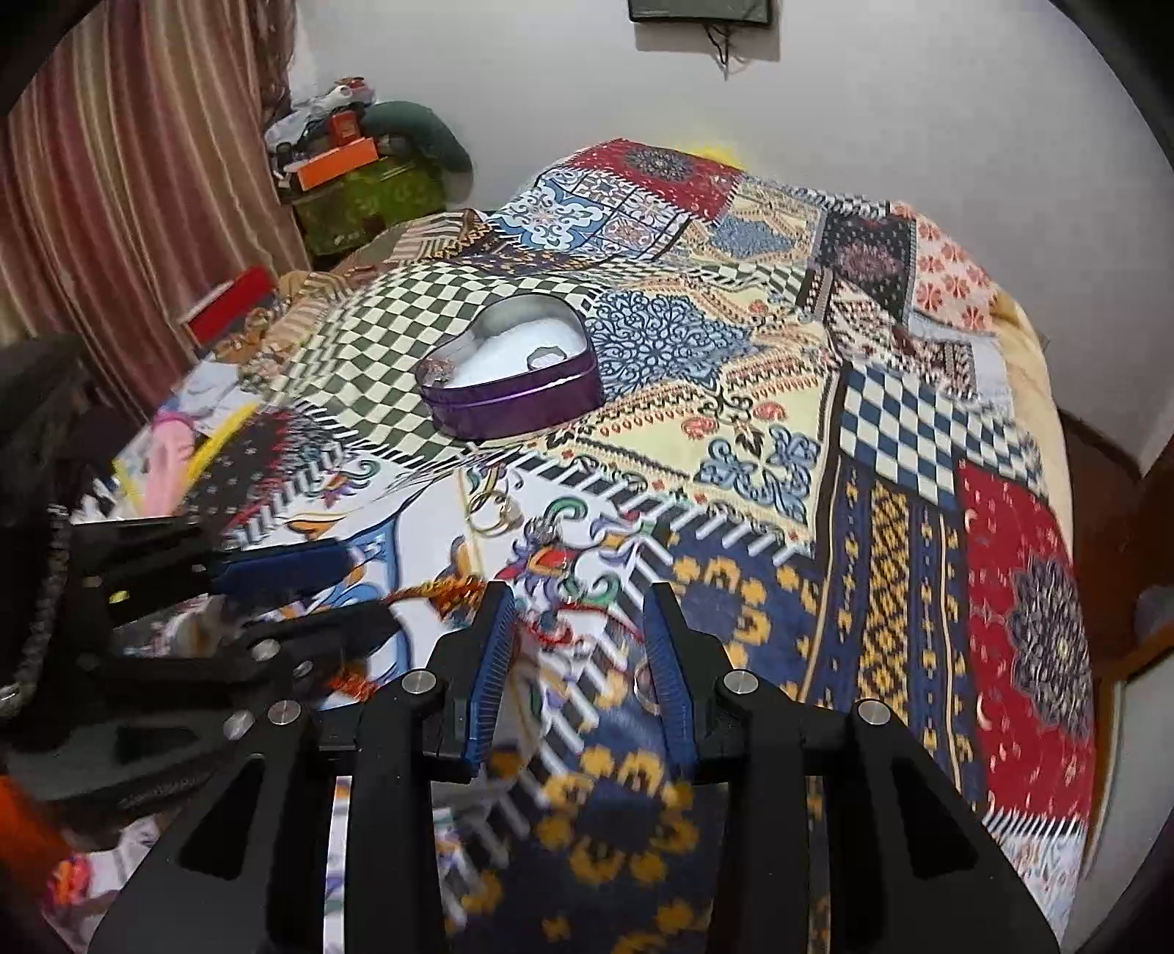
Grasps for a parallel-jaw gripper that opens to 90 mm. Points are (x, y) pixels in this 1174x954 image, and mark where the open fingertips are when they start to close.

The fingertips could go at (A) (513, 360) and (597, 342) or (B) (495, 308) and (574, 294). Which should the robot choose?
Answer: A

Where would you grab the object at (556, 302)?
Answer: [[507, 348], [598, 332]]

